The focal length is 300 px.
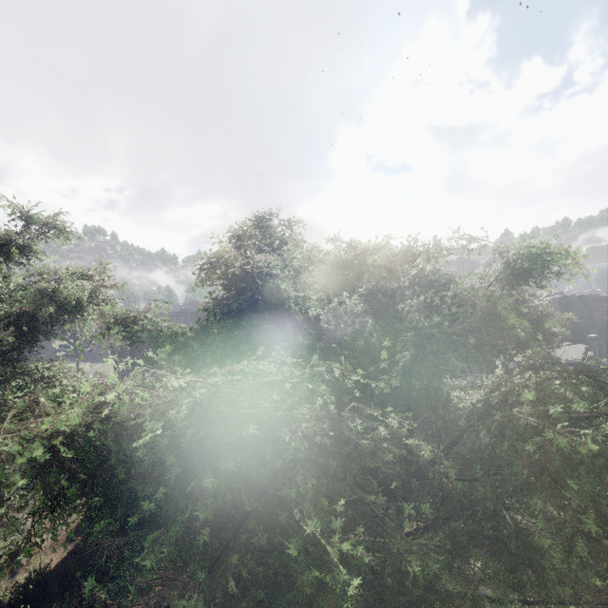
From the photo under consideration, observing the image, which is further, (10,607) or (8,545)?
(8,545)

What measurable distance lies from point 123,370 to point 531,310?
19.5m

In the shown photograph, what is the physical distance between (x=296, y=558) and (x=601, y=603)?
12.2 ft

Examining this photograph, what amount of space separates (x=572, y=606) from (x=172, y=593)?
9.51 m

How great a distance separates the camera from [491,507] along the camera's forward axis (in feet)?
6.83

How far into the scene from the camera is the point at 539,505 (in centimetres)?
165

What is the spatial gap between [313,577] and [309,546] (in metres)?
0.13

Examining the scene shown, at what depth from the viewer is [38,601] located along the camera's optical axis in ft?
22.7

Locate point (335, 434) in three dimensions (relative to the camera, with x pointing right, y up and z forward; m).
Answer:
(0.25, -1.03, 2.39)

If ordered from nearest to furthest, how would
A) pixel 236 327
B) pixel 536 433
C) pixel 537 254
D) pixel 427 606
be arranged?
pixel 536 433, pixel 427 606, pixel 537 254, pixel 236 327

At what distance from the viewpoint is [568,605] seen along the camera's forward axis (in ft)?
10.3

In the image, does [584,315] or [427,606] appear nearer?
[427,606]

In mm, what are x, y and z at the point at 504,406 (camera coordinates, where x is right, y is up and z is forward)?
(2432, -1236, 3680)

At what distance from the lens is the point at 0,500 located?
6.03m

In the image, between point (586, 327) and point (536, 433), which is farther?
point (586, 327)

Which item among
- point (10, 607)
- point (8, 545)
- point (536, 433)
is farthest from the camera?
point (8, 545)

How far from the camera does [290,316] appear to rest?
494 cm

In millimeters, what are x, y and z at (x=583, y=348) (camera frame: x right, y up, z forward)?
(17860, -2820, 19406)

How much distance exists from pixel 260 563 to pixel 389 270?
171 inches

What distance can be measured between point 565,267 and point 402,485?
3.19 metres

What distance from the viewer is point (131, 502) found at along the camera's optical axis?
272cm

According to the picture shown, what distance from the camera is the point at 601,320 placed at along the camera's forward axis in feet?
92.7

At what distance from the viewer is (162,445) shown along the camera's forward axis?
1651 millimetres
